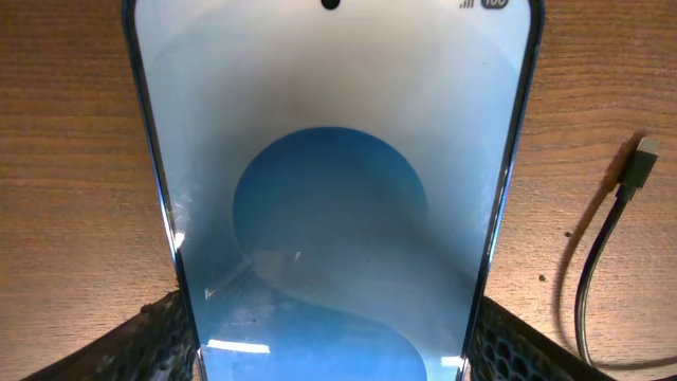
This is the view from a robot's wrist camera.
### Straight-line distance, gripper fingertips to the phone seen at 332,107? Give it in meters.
0.057 meters

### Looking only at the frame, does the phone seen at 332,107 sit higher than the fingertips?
yes

